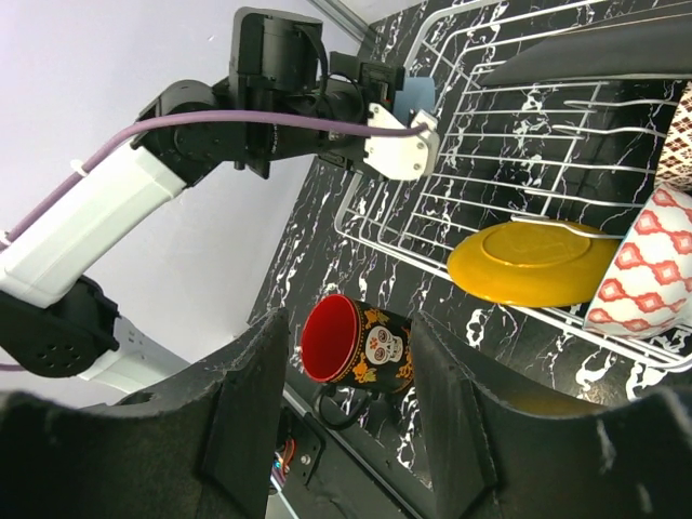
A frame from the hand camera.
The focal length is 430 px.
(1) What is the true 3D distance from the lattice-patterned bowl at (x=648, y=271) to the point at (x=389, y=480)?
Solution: About 0.381 metres.
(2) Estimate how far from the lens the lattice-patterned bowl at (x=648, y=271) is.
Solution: About 0.253 metres.
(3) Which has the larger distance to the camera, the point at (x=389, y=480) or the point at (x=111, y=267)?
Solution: The point at (x=111, y=267).
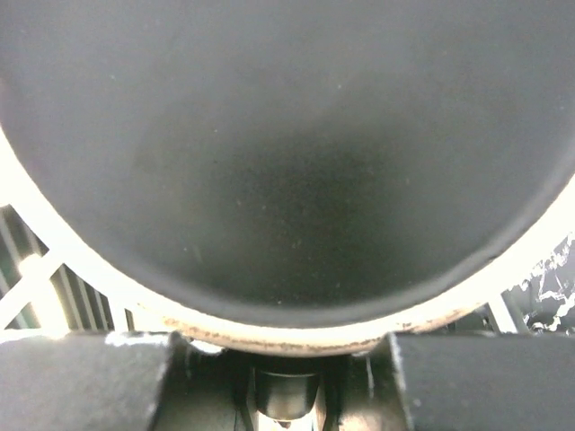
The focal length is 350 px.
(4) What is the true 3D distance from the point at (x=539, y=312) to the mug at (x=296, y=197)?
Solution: About 0.554 metres.
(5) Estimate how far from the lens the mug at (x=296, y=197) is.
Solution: About 0.059 metres.
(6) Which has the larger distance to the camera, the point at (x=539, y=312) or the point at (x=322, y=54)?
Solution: The point at (x=539, y=312).
